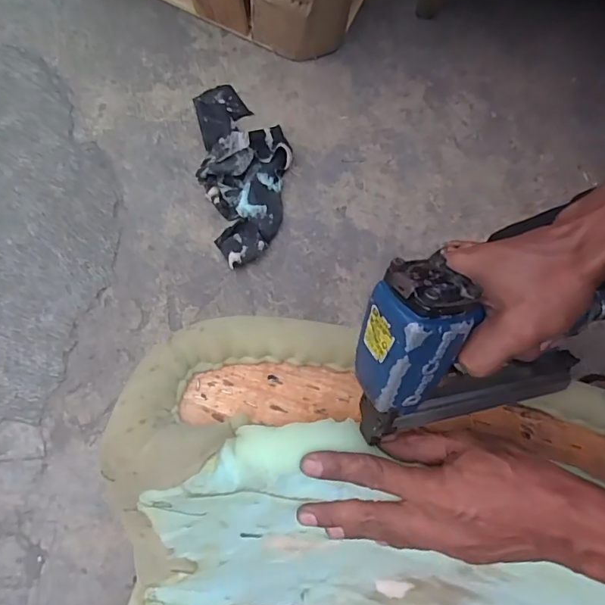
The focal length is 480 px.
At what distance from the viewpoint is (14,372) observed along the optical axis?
0.97 meters

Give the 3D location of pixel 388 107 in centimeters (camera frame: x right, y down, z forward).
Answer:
(20.4, -47.8, 112.4)

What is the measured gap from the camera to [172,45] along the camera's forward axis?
3.601ft

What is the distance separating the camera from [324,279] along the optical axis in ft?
3.42

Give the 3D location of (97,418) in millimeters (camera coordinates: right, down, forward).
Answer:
(-420, 229, 968)

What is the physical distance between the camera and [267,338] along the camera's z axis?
40.4cm

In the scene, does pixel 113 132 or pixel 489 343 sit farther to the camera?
pixel 113 132

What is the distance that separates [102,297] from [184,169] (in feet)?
1.12

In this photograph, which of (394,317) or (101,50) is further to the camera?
(101,50)

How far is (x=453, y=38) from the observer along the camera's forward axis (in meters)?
1.16

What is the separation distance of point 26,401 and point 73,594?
1.218 feet

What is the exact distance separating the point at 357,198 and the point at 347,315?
0.889 ft

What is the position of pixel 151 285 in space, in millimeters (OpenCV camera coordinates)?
(-333, -43, 1025)

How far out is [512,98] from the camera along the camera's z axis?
1166mm

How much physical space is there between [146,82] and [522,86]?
92.9 centimetres

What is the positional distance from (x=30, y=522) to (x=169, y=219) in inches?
25.96

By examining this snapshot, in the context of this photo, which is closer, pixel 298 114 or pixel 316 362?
pixel 316 362

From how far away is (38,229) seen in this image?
3.325ft

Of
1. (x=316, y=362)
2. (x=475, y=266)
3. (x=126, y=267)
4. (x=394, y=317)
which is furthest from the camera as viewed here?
(x=126, y=267)

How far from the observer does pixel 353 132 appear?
1.11m

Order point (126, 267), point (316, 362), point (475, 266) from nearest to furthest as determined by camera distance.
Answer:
point (475, 266) → point (316, 362) → point (126, 267)

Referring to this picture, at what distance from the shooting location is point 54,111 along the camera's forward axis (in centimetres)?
106.5

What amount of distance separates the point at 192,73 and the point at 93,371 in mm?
728
